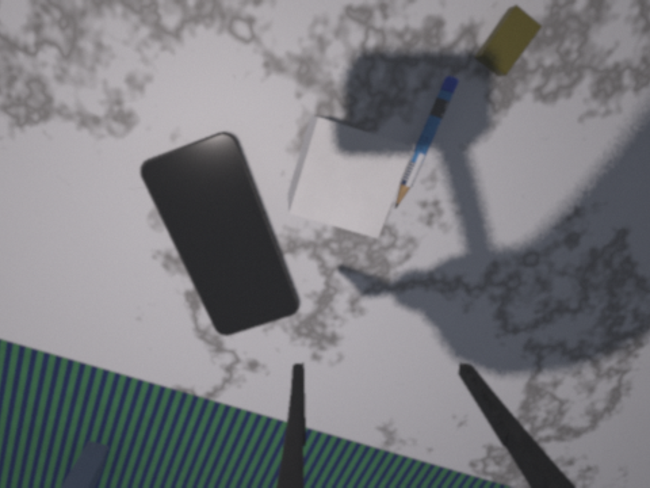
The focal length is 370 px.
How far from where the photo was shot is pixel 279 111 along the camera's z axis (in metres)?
0.268

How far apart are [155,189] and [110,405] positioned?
1.504m

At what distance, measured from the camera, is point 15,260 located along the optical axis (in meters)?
0.281

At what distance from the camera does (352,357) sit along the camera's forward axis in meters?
0.345

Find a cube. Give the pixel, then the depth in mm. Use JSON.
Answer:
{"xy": [345, 176], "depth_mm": 229}

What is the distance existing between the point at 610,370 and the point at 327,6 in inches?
15.93

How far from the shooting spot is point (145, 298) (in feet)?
0.999

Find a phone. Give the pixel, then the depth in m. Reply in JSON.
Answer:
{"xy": [221, 232], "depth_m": 0.284}

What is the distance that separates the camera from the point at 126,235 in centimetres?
28.5

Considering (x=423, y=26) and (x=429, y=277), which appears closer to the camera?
(x=423, y=26)

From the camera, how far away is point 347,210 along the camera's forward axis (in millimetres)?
237

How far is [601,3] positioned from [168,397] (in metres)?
1.592

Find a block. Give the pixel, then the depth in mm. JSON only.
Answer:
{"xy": [508, 41], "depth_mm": 260}

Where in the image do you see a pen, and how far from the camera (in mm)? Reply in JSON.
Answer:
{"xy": [427, 136], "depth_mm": 277}

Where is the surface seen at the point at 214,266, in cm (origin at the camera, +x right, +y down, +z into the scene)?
(-8.9, 1.8, 29.3)

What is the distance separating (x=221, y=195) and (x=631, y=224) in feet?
1.084

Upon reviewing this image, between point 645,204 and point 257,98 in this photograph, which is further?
point 645,204

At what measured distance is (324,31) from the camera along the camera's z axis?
10.03 inches

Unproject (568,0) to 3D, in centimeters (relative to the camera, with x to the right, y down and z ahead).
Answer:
(16.1, -16.3, 26.7)

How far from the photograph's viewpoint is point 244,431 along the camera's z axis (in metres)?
1.508

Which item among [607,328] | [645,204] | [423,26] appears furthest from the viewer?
[607,328]
